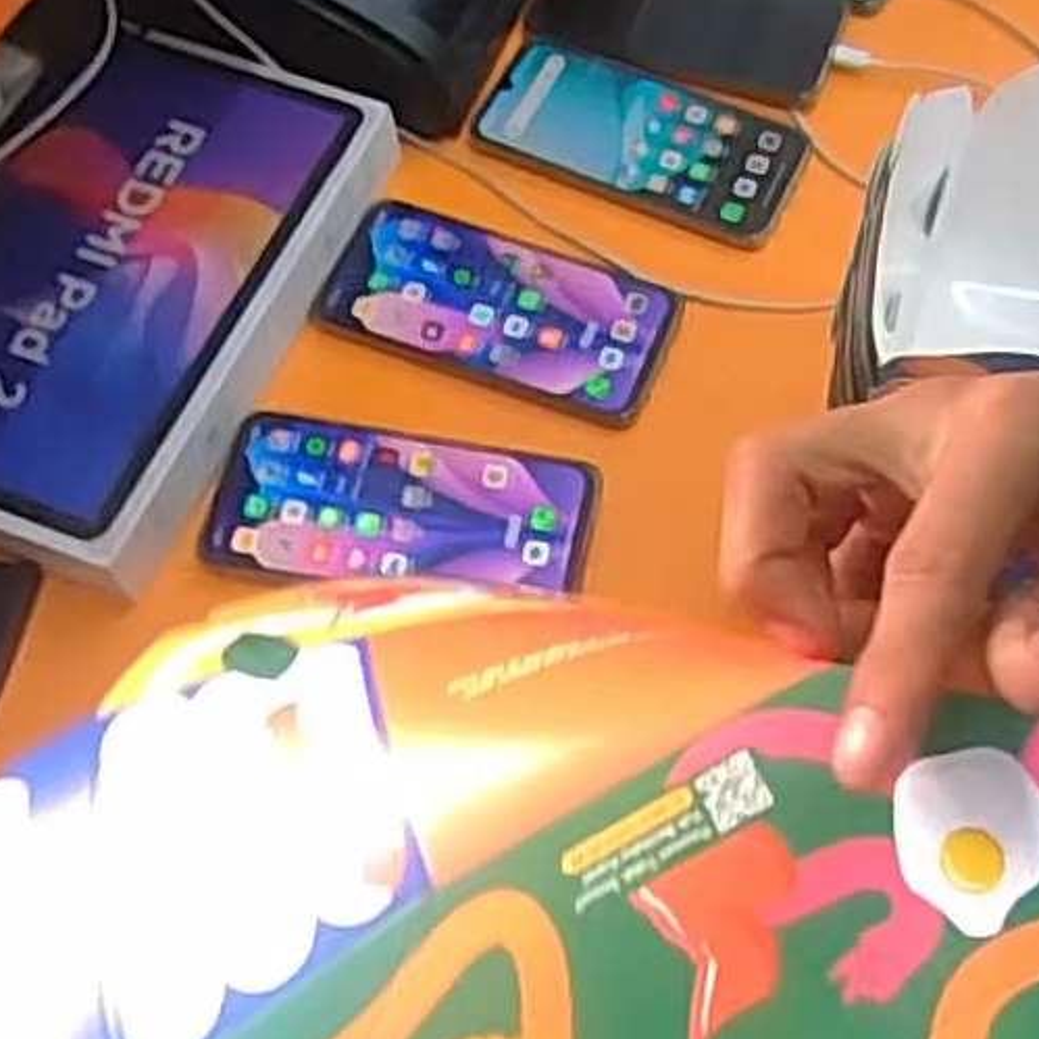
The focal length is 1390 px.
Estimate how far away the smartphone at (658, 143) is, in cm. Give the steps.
Edge pixels: (495, 85), (788, 196)
Actual size across the line of sight ≈ 16.4 cm
Size in pixels = √((788 - 495)² + (196 - 85)²) = 313 px
Depth = focal length × actual size / size in pixels = 1390 × 16.4 / 313 = 72.8 cm
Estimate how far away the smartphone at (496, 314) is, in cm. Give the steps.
Edge pixels: (341, 254), (659, 365)
Actual size across the line of sight ≈ 16.4 cm
Size in pixels = √((659 - 341)² + (365 - 254)²) = 337 px
Depth = focal length × actual size / size in pixels = 1390 × 16.4 / 337 = 67.6 cm
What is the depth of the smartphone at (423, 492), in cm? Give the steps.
Edge pixels: (217, 487), (589, 545)
Actual size across the line of sight ≈ 16.8 cm
Size in pixels = √((589 - 217)² + (545 - 487)²) = 376 px
Depth = focal length × actual size / size in pixels = 1390 × 16.8 / 376 = 62.1 cm
